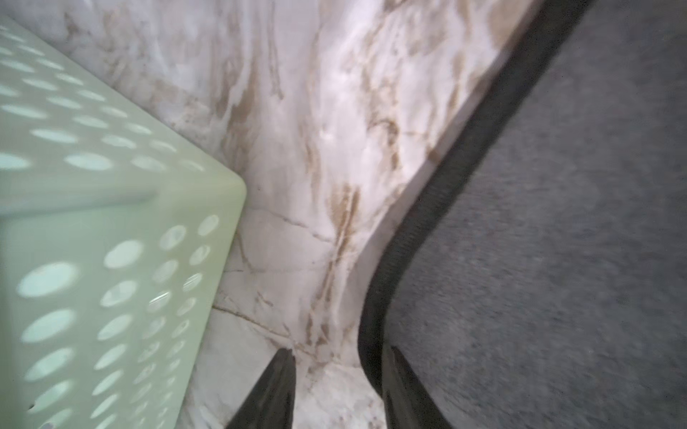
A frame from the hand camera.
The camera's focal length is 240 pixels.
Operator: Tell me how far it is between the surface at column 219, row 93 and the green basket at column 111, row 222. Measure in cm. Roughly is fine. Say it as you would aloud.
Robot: seven centimetres
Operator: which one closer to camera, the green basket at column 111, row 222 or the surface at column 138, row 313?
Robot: the green basket at column 111, row 222
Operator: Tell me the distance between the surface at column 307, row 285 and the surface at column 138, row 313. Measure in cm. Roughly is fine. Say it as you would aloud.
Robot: six centimetres
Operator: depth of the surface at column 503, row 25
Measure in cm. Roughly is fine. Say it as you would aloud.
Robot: seven centimetres
